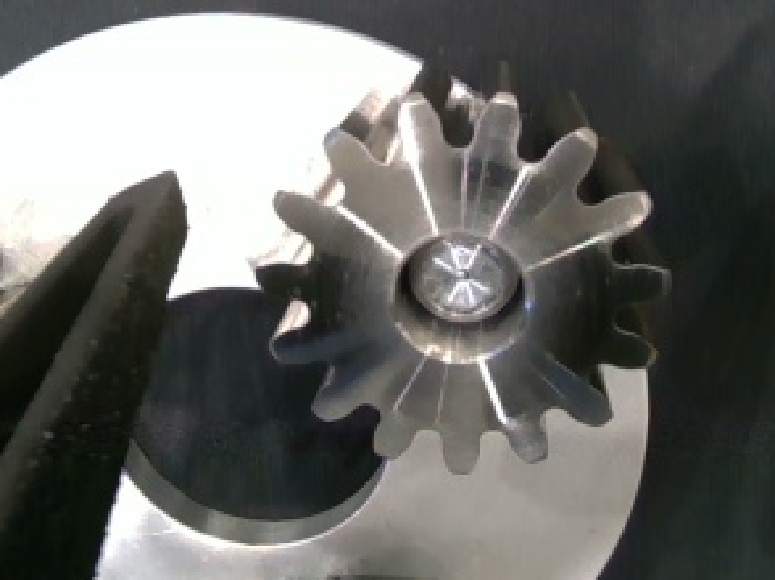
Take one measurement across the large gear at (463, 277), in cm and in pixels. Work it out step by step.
True size ≈ 4.1 cm
Endpoints: (430, 428), (504, 93)
Apparent size = √((504 − 430)² + (428 − 93)²) = 343 px
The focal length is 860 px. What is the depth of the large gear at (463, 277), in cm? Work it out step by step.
Distance from the camera = focal length × true size / apparent size = 860 × 4.1 / 343 = 10.3 cm
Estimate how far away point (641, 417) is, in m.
0.145
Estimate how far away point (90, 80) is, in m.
0.134
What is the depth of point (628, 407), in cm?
14.5
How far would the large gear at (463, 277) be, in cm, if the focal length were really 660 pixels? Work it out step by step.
Distance from the camera = focal length × true size / apparent size = 660 × 4.1 / 343 = 7.9 cm
